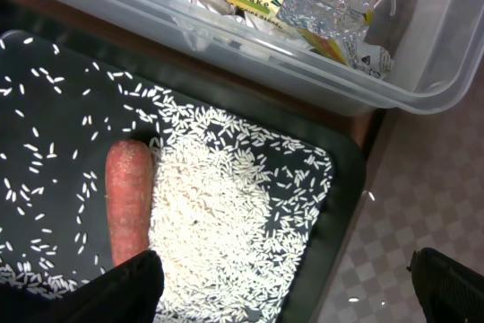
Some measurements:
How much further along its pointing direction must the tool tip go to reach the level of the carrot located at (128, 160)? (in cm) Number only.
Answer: 8.8
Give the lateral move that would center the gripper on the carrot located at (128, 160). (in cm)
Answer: left by 9.5
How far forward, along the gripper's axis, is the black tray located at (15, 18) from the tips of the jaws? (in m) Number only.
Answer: 0.145
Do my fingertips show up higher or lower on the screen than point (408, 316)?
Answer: higher
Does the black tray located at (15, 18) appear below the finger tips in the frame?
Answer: no
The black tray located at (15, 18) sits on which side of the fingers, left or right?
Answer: left
